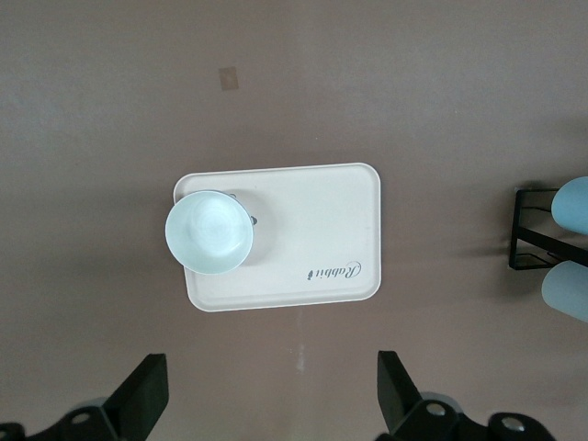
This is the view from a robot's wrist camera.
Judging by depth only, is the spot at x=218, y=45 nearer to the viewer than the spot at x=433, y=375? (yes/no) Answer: yes
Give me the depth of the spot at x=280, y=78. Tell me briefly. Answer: Estimated at 19.6 inches.
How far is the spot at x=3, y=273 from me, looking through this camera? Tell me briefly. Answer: Close to 21.4 inches.
